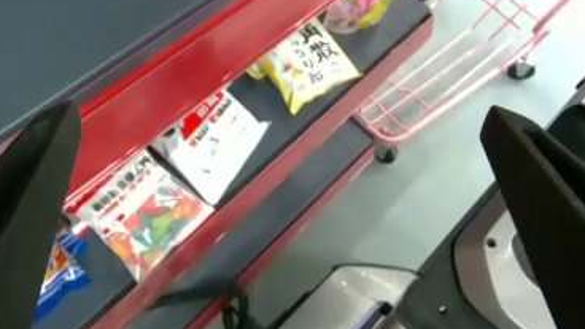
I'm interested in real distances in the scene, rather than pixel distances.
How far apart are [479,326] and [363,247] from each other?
2.741 ft

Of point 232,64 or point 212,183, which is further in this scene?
point 212,183

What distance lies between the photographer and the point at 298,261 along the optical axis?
114.3 centimetres

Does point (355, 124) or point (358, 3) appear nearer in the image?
point (358, 3)

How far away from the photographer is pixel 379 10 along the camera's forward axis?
2.659 ft

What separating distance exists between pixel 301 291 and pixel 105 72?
3.092 feet

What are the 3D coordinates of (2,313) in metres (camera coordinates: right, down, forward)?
(-0.047, 0.024, 0.082)

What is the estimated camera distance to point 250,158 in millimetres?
693

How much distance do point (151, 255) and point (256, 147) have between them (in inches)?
7.92

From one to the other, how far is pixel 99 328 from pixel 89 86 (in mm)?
425

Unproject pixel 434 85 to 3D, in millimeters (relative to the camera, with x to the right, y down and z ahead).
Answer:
(380, -215, 1439)

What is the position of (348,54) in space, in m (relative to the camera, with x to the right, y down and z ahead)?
(0.085, -0.168, 0.804)

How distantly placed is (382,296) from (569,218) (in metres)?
0.93

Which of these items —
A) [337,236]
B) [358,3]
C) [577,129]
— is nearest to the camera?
[577,129]

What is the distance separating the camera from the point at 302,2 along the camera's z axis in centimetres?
30.2

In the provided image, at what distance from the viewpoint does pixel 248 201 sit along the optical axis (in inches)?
27.39

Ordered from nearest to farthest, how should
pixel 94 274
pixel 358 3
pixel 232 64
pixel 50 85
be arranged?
pixel 50 85 → pixel 232 64 → pixel 94 274 → pixel 358 3

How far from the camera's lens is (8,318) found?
0.276 ft

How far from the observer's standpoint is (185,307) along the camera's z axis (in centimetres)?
97.7

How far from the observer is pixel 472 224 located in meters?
0.41

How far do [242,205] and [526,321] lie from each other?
0.40m

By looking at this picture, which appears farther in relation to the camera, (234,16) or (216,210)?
(216,210)

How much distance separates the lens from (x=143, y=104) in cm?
24.8
